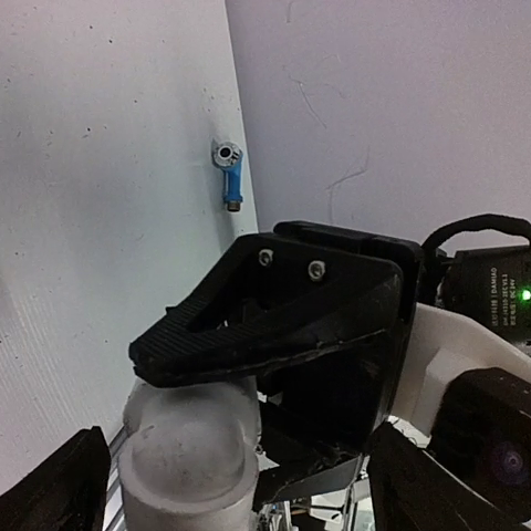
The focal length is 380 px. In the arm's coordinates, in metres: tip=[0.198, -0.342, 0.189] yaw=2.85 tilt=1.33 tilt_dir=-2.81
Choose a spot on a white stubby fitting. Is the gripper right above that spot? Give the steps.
White stubby fitting: pixel (188, 454)
Spot straight below the gripper: (244, 449)
Offset right in the picture ≈ -0.025 m
Offset up in the picture ≈ 0.007 m
Picture right, in the arm's axes = (cos(yaw), sin(yaw)) = (cos(2.85), sin(2.85)) = (-0.958, 0.287)
Picture up, in the arm's axes = (-sin(yaw), cos(yaw)) = (-0.287, -0.958)
Move = offset right × picture right + offset up × picture up = -0.025 × (-0.958, 0.287) + 0.007 × (-0.287, -0.958) = (0.022, -0.014) m
New position = tip + move = (0.198, -0.342) + (0.022, -0.014) = (0.220, -0.356) m
Distance to move = √(0.022² + (-0.014)²) = 0.026 m
Lined up (within 0.02 m)? 0.026 ≥ 0.02, so no
